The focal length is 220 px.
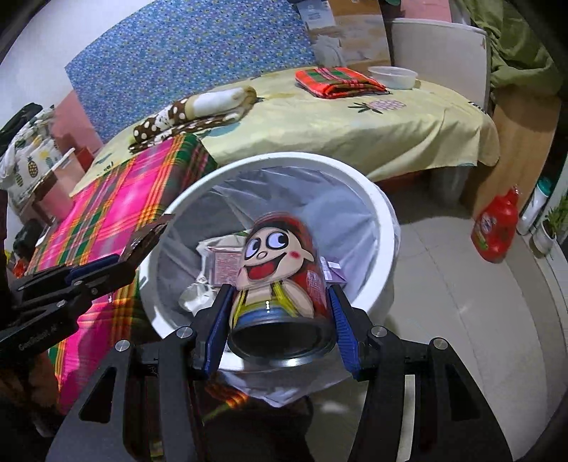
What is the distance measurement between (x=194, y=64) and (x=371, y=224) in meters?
1.432

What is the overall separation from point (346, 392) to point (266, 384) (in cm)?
45.8

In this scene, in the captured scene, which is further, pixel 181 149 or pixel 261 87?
pixel 261 87

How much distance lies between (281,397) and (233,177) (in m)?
0.266

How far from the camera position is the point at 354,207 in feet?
0.695

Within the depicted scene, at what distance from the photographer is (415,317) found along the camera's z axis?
1.743ft

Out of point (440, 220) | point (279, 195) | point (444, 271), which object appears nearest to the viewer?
point (279, 195)

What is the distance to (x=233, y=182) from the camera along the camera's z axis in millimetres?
278

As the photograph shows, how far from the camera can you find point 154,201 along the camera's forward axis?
273 millimetres

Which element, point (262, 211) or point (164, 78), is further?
point (164, 78)

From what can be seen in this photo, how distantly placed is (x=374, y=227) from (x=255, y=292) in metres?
0.128

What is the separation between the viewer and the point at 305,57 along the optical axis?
1.027 m

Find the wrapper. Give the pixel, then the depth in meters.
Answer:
(146, 238), 0.152 meters

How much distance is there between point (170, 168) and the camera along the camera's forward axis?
1.086 feet

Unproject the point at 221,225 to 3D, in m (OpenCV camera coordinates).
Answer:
(-0.078, -0.015, 0.300)

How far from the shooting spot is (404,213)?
0.781m

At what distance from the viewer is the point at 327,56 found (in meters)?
0.863

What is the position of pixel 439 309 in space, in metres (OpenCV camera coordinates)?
(0.507, 0.228, 0.520)

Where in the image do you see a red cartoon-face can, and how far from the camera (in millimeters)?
(280, 263), 102 millimeters

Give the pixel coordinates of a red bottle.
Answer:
(495,227)
